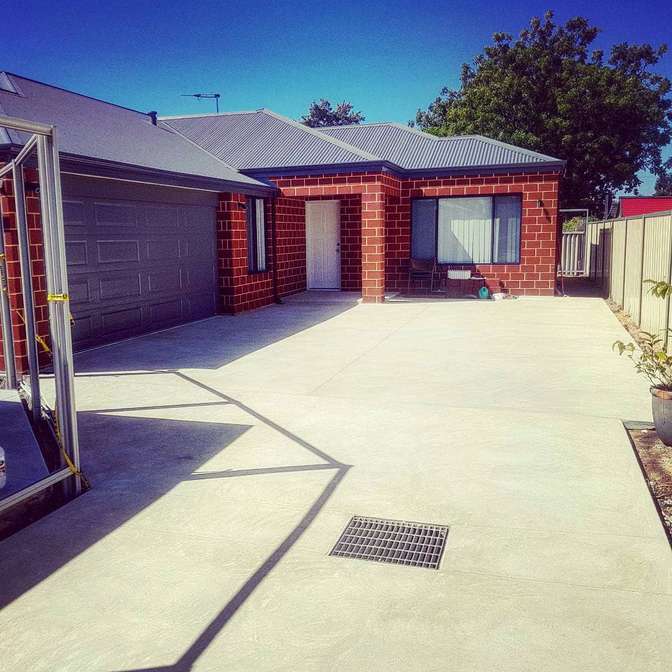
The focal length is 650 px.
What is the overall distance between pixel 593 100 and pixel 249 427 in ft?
99.2

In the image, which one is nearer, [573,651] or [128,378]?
[573,651]

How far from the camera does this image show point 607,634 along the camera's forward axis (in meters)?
2.55

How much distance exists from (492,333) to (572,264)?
12090mm

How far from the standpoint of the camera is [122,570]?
311 centimetres

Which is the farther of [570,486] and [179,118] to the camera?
[179,118]

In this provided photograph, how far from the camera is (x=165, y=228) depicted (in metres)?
10.5

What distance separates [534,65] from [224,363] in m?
29.3

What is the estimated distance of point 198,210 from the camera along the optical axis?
11.7m

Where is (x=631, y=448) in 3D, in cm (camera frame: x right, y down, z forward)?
(215, 82, 471)

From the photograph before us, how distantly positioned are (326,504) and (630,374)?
464cm

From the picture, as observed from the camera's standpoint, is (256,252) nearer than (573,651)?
No

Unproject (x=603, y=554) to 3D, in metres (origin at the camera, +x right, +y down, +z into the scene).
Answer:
(1.33, 1.08, 3.20)

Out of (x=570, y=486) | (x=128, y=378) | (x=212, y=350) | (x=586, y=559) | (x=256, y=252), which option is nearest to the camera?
(x=586, y=559)

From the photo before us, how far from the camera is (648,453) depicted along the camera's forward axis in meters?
4.70

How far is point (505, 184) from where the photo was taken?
1516 cm

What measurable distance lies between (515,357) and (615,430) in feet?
10.0

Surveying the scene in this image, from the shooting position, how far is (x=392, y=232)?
1612 centimetres

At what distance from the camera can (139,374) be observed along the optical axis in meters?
7.38

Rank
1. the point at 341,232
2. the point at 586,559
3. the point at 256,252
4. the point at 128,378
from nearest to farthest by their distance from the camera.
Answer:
1. the point at 586,559
2. the point at 128,378
3. the point at 256,252
4. the point at 341,232

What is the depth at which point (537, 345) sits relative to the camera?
9008 millimetres

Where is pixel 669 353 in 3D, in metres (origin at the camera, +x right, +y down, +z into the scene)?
(3.75, 0.19, 7.26)

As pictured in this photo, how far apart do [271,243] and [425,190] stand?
403 centimetres
